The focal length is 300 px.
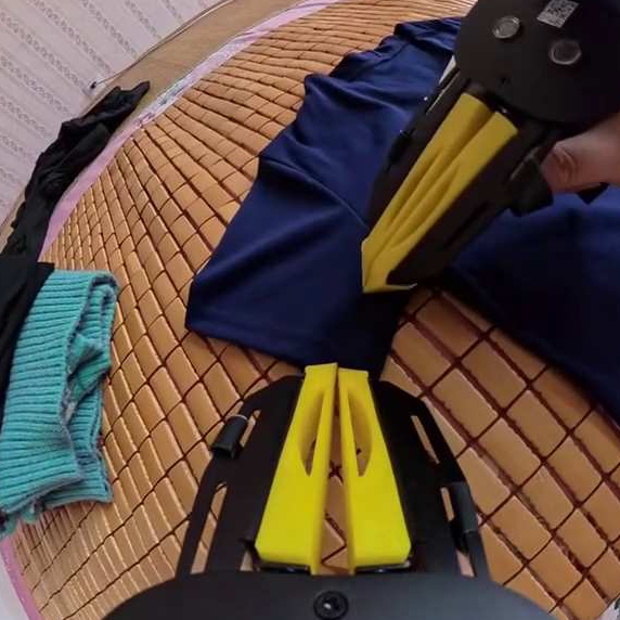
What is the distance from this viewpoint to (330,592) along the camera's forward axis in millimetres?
39

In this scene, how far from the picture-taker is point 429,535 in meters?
0.052

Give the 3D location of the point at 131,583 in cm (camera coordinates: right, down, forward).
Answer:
(-19.0, 25.4, 19.1)

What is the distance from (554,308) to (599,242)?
69 mm

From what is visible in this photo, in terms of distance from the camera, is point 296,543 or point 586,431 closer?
point 296,543

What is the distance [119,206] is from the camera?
1.314 ft

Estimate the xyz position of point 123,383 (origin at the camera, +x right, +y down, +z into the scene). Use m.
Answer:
(-0.187, 0.064, 0.266)

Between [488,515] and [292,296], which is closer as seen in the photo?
[488,515]

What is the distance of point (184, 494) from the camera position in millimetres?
199

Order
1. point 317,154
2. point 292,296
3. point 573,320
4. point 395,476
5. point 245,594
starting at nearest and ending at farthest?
point 245,594, point 395,476, point 573,320, point 292,296, point 317,154

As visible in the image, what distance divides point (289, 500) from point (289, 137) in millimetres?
320

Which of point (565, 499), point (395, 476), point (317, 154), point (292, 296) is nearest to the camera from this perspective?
point (395, 476)

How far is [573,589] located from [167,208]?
489mm

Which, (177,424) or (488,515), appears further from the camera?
(177,424)

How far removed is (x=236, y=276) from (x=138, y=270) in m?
0.156

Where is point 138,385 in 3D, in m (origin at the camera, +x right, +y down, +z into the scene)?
(-0.162, 0.064, 0.256)

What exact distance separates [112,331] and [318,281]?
239mm

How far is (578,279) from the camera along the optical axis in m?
0.150

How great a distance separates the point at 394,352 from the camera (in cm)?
18.2

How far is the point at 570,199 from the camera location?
0.168m

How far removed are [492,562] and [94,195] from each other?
2.334 feet

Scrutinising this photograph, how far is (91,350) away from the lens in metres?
0.252

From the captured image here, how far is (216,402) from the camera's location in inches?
8.60
